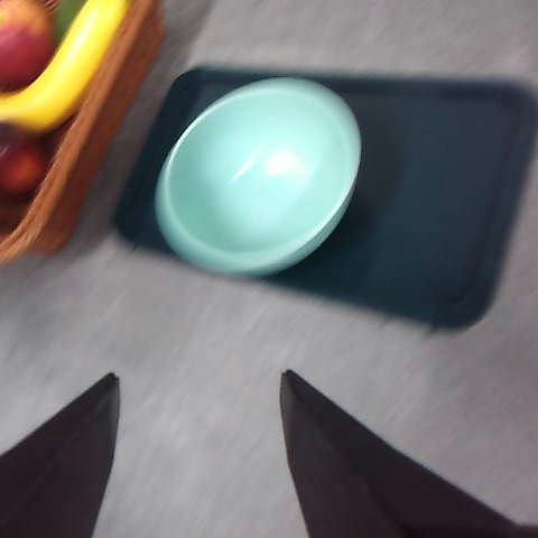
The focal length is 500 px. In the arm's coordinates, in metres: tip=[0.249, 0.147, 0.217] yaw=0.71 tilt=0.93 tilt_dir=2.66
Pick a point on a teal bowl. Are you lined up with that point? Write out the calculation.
Teal bowl: at (257, 182)
Spot straight below the gripper: (351, 468)
Offset right in the image ≈ -0.039 m
Offset up in the image ≈ 0.193 m
Image right, in the arm's axes = (cos(yaw), sin(yaw)) = (cos(0.71), sin(0.71)) = (0.758, 0.652)
Image up, in the arm's axes = (-sin(yaw), cos(yaw)) = (-0.652, 0.758)
Move = offset right · image right + offset up · image up = -0.039 · (0.758, 0.652) + 0.193 · (-0.652, 0.758) = (-0.155, 0.121) m
Goal = tip + move = (0.249, 0.147) + (-0.155, 0.121) = (0.094, 0.268) m
Length of the move = √((-0.155)² + 0.121²) = 0.197 m
Lined up (within 0.02 m)? 0.197 ≥ 0.02, so no
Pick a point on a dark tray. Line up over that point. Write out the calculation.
Dark tray: at (416, 249)
Spot straight below the gripper: (351, 468)
Offset right in the image ≈ 0.055 m
Offset up in the image ≈ 0.121 m
Image right, in the arm's axes = (cos(yaw), sin(yaw)) = (cos(0.71), sin(0.71)) = (0.758, 0.652)
Image up, in the arm's axes = (-sin(yaw), cos(yaw)) = (-0.652, 0.758)
Move = offset right · image right + offset up · image up = 0.055 · (0.758, 0.652) + 0.121 · (-0.652, 0.758) = (-0.037, 0.128) m
Goal = tip + move = (0.249, 0.147) + (-0.037, 0.128) = (0.212, 0.275) m
Length of the move = √((-0.037)² + 0.128²) = 0.133 m
Lined up to begin with (within 0.02 m)? 0.133 ≥ 0.02, so no
